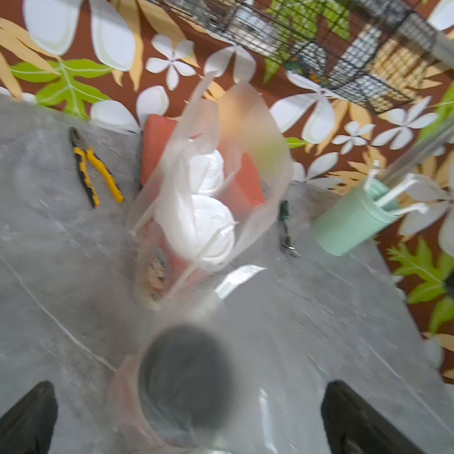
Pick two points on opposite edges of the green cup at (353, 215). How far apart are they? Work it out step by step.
True size ≈ 10.1 cm
Endpoints: (342, 199), (369, 238)
Apparent size = sqrt((369 - 342)^2 + (238 - 199)^2) = 47 px
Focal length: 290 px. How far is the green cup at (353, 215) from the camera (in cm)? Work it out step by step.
Distance = focal length * true size / apparent size = 290 * 10.1 / 47 = 62.3 cm
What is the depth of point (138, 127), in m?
0.670
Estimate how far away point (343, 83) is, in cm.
62.9
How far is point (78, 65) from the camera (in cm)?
55.3
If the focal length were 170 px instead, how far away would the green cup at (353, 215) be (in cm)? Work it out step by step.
Distance = focal length * true size / apparent size = 170 * 10.1 / 47 = 36.5 cm
